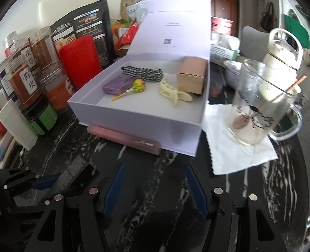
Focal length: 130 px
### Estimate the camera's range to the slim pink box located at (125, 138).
17.8 cm

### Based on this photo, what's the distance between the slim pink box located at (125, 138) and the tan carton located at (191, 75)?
14.4 cm

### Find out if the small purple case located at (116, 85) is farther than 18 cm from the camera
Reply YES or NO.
YES

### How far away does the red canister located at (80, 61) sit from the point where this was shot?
24.6 cm

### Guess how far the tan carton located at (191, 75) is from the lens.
19.1 cm

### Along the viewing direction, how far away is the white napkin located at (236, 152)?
15.3 cm

